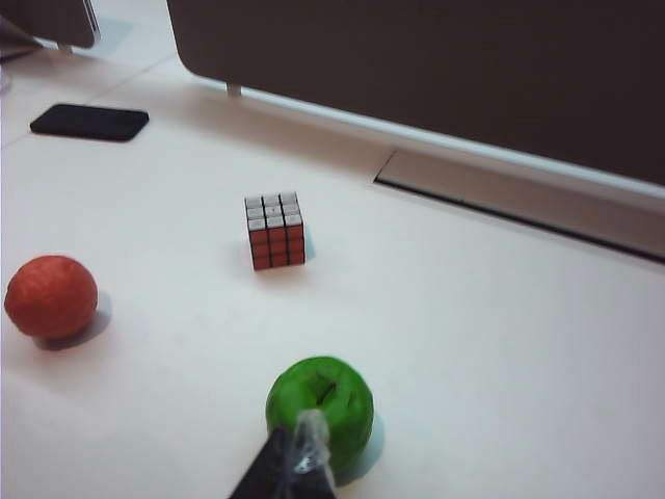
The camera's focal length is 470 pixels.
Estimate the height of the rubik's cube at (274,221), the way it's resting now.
I'd say 60 mm.
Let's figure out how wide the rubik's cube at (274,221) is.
Maybe 56 mm.
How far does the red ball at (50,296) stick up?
Its top is 76 mm up.
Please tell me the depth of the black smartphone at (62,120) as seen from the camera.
733 mm from the camera.
